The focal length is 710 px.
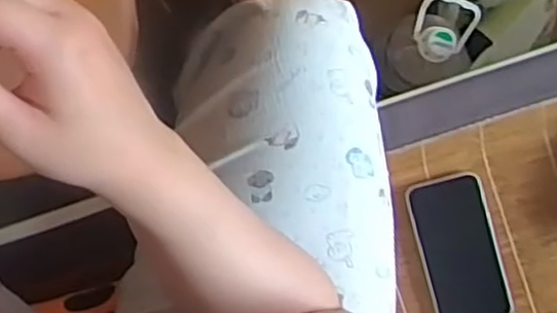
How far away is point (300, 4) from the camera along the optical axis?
60.3cm

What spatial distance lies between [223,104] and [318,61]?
0.085 m

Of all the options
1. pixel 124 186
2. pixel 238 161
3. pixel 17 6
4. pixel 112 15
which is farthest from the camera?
pixel 112 15

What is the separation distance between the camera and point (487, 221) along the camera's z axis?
68.4 cm

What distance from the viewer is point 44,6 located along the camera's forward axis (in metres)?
0.321

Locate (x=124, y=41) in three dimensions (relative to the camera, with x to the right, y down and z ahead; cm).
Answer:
(-14.4, -10.8, 66.3)

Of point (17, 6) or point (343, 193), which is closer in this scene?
point (17, 6)

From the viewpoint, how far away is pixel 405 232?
68.9 cm

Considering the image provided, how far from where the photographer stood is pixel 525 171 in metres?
0.681

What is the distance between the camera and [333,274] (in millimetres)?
557

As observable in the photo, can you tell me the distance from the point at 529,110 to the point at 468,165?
0.075 meters

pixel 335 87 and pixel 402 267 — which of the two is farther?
pixel 402 267

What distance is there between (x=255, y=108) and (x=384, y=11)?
491 millimetres

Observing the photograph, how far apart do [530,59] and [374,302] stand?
0.314 meters

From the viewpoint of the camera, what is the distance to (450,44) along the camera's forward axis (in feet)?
2.507

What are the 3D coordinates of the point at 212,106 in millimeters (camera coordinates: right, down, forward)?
(-55, -42, 593)

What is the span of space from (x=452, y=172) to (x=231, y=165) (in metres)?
0.240

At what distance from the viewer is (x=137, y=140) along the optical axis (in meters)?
0.363

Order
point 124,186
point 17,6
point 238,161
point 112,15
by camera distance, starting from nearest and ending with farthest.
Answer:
point 17,6, point 124,186, point 238,161, point 112,15

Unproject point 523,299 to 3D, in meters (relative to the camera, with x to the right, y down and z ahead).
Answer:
(0.228, 0.133, 0.685)

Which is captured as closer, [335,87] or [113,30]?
[335,87]

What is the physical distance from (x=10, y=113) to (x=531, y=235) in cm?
51.9

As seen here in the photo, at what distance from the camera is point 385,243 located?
0.585m
